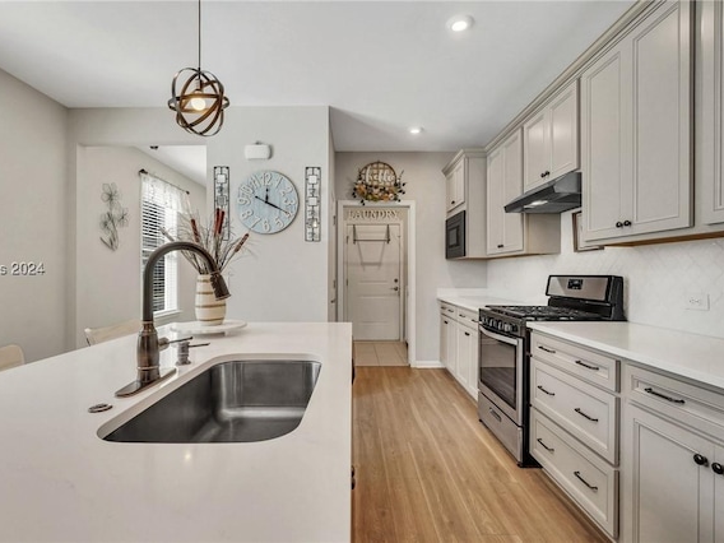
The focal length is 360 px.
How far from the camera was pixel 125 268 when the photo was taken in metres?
4.12

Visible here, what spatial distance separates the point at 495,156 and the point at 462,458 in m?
2.72

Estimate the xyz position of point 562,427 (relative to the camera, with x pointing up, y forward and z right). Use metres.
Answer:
(-0.84, 1.94, 1.07)

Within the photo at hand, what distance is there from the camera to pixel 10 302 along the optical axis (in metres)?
2.72

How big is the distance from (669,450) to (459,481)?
114 centimetres

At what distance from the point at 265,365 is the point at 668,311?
6.96 ft

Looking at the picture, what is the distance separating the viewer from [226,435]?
1.14 metres

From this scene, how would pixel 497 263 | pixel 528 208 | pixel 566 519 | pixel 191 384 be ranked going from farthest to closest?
pixel 497 263, pixel 528 208, pixel 566 519, pixel 191 384

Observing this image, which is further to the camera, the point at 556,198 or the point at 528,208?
the point at 528,208

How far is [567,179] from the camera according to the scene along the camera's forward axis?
2.27m

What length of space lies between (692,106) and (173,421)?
87.6 inches

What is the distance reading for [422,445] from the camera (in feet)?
8.36

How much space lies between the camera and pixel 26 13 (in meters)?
2.09

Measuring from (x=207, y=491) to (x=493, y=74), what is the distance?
3144 mm

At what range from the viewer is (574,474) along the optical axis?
1848 millimetres

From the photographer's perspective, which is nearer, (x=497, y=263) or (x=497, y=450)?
(x=497, y=450)

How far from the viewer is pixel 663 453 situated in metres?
1.35

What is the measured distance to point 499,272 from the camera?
4195mm

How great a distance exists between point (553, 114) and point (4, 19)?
3586mm

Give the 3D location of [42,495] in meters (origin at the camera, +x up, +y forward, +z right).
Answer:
(-0.29, 0.46, -0.42)

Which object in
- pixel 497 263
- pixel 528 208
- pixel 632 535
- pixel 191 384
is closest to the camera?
pixel 191 384

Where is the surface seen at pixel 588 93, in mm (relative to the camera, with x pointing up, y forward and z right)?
(1057, 2157, 1342)

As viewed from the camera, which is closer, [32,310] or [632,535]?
[632,535]
